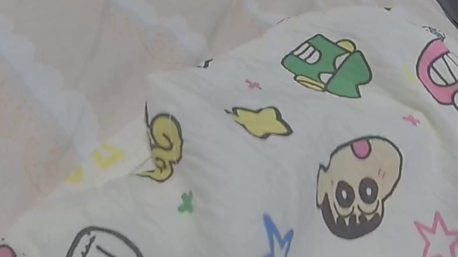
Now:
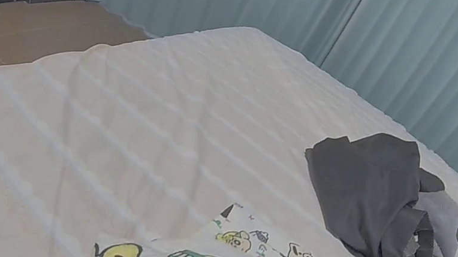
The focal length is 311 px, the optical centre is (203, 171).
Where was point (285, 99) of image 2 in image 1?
out of view
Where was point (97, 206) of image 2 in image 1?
out of view
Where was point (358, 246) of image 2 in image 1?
out of view
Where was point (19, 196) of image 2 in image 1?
out of view
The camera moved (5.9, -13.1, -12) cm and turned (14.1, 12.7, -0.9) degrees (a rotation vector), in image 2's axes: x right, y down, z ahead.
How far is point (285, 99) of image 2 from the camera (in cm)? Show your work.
In image 1: out of view, so can't triangulate
Depth by eye ≈ 82.1 cm
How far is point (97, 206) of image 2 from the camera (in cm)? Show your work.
In image 1: out of view, so can't triangulate
Depth by eye ≈ 35.0 cm
